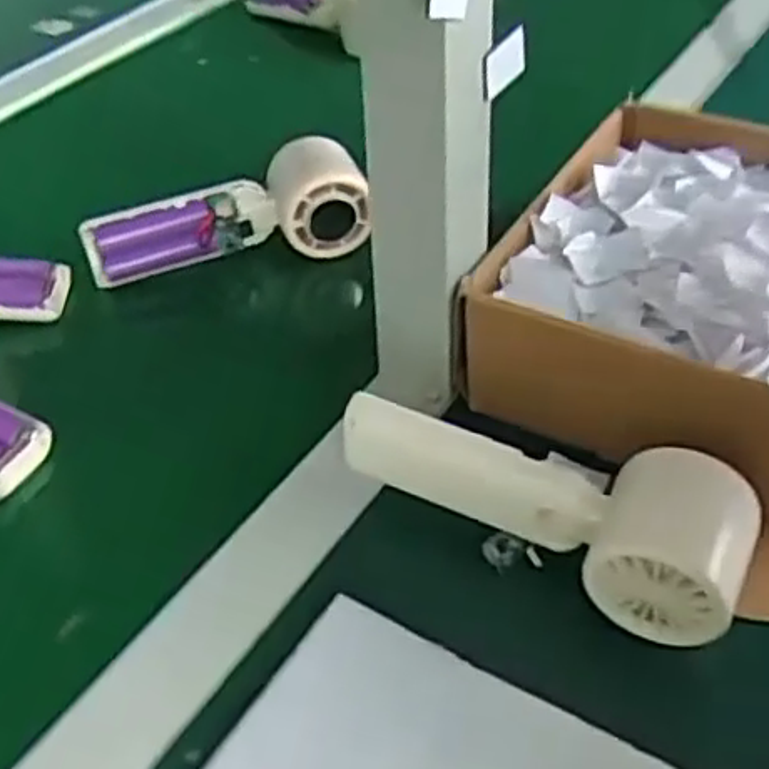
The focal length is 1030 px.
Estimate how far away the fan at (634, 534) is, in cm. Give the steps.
Endpoints: (341, 426), (752, 559)
True size ≈ 17.4 cm
Apparent size = √((752 - 341)² + (559 - 426)²) = 432 px
Distance = focal length × true size / apparent size = 1030 × 17.4 / 432 = 41.5 cm
